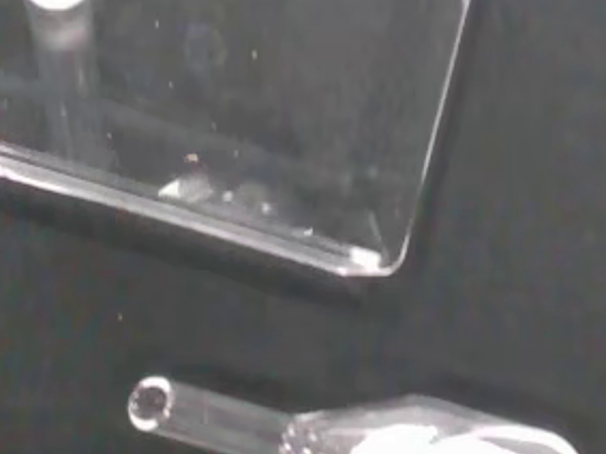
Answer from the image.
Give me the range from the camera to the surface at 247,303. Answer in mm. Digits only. 316
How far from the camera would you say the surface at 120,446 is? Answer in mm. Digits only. 303
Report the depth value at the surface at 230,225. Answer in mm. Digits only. 320
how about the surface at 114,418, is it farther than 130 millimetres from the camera Yes.
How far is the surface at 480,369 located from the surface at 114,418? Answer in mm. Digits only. 87
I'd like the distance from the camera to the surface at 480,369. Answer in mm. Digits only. 318
